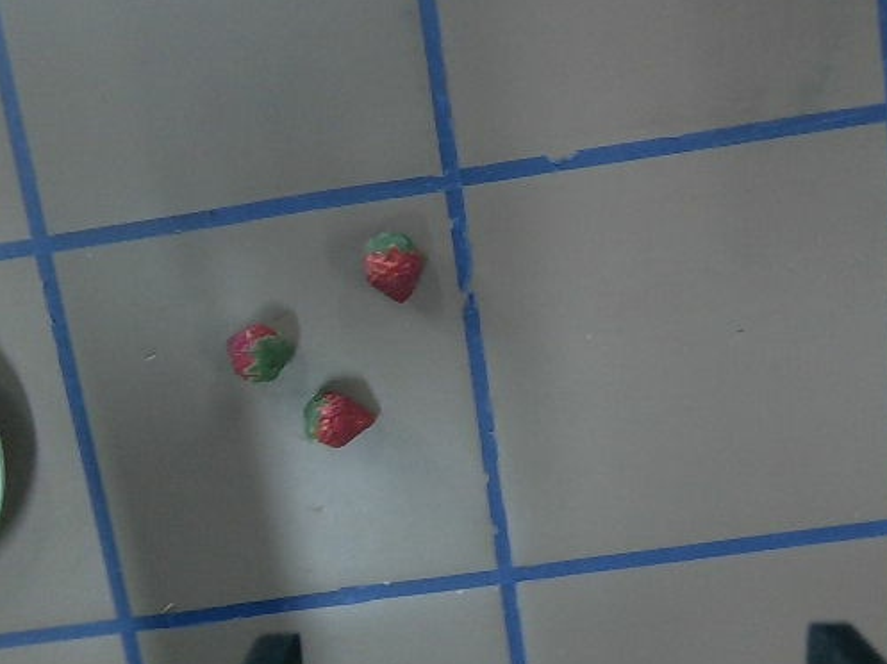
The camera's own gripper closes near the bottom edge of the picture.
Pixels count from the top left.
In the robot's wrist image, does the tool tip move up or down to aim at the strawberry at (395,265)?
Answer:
It's up.
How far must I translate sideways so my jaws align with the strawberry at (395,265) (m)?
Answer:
I'd say 0.064 meters to the left.
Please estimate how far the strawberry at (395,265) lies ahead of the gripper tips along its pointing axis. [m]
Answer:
0.290 meters or so.
